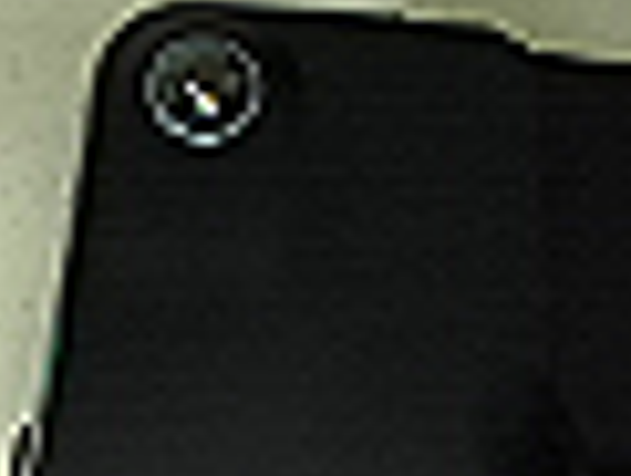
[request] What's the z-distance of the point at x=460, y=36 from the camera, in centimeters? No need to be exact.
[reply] Close to 48 cm.
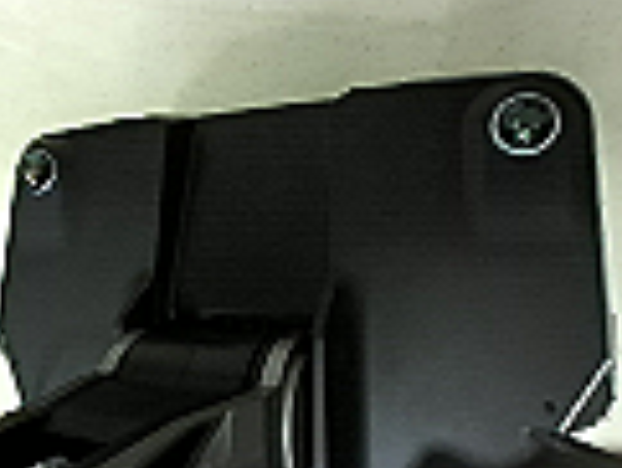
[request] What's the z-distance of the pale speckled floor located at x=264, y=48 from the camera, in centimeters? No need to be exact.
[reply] Close to 79 cm.
